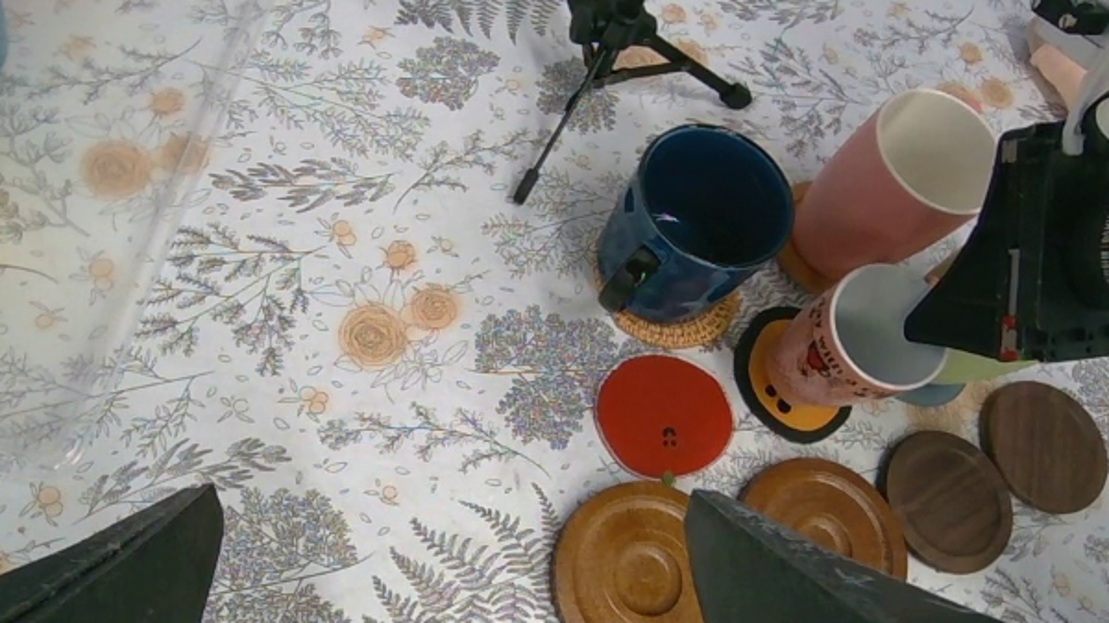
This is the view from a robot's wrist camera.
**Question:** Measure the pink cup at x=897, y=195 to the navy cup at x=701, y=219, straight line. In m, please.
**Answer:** 0.111 m

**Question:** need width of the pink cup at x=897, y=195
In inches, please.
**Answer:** 2.9 in

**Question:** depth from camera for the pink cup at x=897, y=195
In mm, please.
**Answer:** 433 mm

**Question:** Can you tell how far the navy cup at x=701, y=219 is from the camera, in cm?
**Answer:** 50.0 cm

